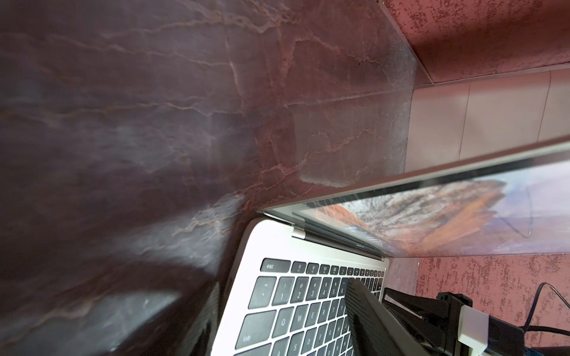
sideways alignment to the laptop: Right by 15 mm.
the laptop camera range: 130 mm.
